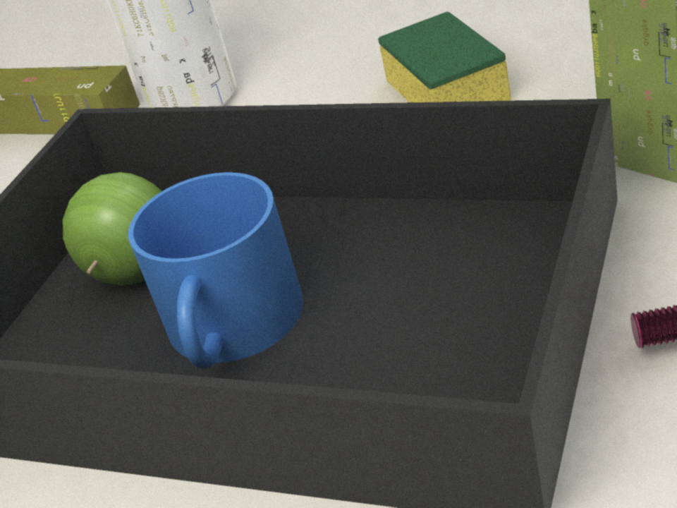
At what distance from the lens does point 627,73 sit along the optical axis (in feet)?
2.207

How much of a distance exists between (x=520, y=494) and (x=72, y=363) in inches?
12.12

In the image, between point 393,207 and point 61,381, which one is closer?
point 61,381

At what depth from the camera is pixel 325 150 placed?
737mm

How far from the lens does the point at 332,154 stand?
737 mm

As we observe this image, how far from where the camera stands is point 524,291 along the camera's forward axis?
639 millimetres

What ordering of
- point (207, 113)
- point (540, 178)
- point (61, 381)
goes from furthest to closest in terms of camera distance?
point (207, 113)
point (540, 178)
point (61, 381)

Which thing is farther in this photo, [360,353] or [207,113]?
[207,113]

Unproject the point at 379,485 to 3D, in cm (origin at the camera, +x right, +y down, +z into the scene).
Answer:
(2.0, 11.2, 52.9)

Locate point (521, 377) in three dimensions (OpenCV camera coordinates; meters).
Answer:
(0.098, 0.066, 0.584)

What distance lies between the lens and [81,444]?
590mm

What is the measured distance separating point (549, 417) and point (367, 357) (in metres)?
0.144

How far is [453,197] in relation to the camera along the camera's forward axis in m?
0.728

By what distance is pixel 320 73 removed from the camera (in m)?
0.922

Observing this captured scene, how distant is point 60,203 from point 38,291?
6.6 centimetres

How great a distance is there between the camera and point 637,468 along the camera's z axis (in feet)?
1.720

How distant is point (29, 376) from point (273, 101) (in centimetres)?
40.0

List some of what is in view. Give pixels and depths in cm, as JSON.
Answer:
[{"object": "sponge", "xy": [443, 63], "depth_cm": 80.4}]
